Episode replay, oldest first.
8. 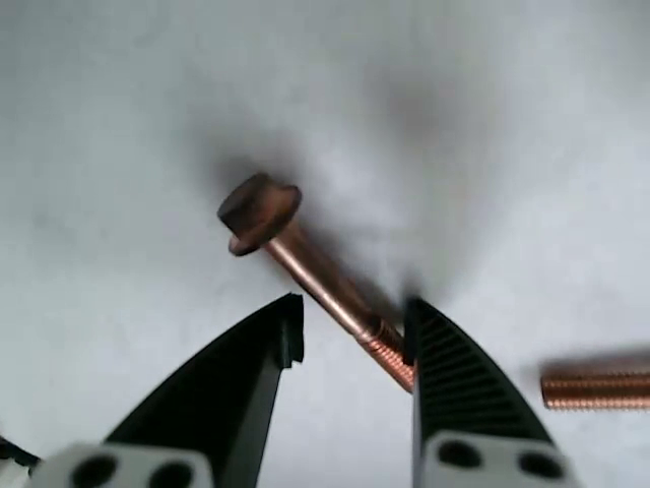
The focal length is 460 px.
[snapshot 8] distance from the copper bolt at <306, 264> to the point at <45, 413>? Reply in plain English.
About 15.9 cm, straight-line.
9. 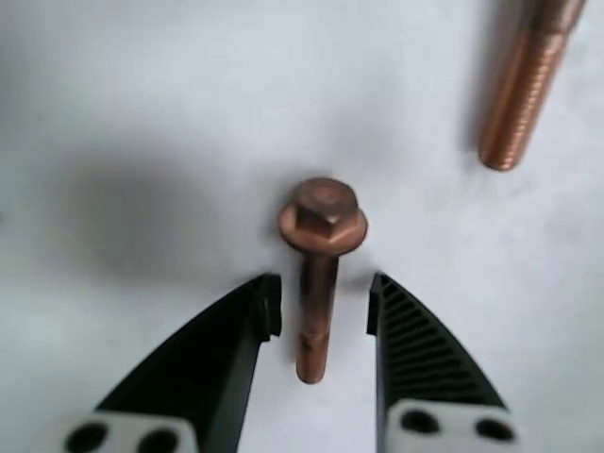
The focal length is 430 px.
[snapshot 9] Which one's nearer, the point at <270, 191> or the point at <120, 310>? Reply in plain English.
The point at <270, 191> is closest.
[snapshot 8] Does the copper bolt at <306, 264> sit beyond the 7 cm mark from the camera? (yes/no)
yes
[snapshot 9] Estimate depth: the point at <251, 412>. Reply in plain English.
17.6 cm or so.
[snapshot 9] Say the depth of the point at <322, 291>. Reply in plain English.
Looks like 12.9 cm.
